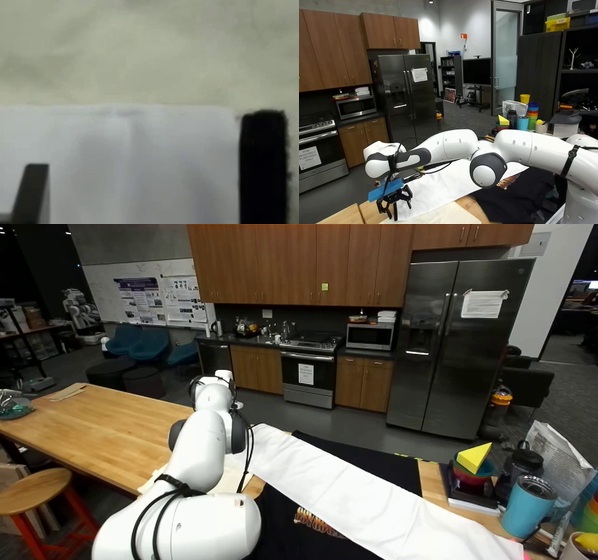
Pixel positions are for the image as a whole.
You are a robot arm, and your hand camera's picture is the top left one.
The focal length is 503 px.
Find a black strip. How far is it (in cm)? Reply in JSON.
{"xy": [264, 205], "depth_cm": 16.3}
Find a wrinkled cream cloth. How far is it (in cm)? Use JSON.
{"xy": [98, 10], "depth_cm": 18.5}
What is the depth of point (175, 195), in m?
0.18
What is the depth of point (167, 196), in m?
0.18
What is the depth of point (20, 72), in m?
0.19
